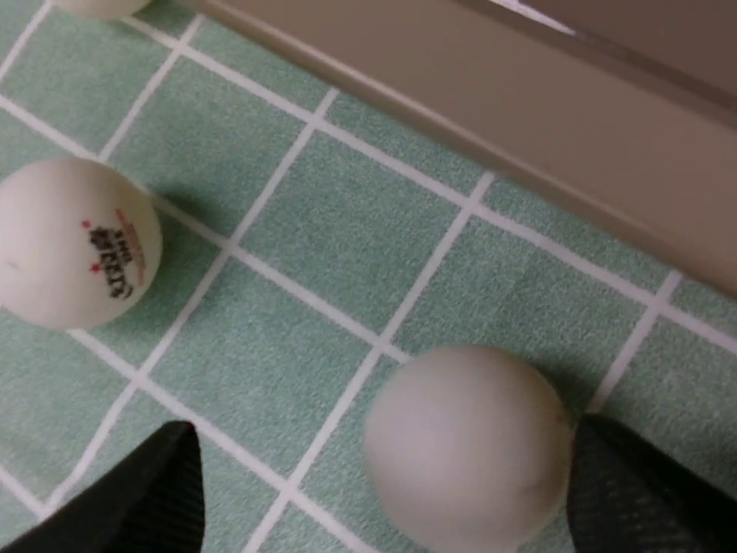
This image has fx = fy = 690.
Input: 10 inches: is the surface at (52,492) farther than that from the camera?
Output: No.
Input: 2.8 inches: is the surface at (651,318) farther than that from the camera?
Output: Yes.
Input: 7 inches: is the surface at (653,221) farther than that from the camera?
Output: No.
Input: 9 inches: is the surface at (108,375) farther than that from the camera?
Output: No.
